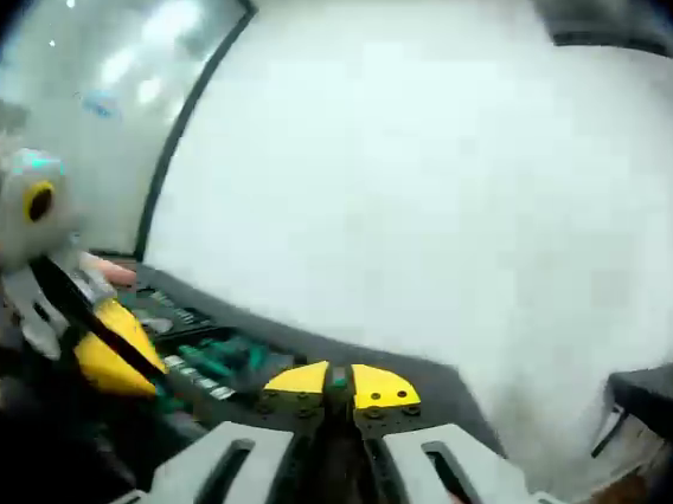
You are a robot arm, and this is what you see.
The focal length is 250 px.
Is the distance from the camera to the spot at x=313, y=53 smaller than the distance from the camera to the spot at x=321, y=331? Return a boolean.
false
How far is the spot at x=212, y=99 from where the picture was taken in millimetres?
~878 millimeters
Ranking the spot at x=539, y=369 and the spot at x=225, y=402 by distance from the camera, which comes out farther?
the spot at x=539, y=369
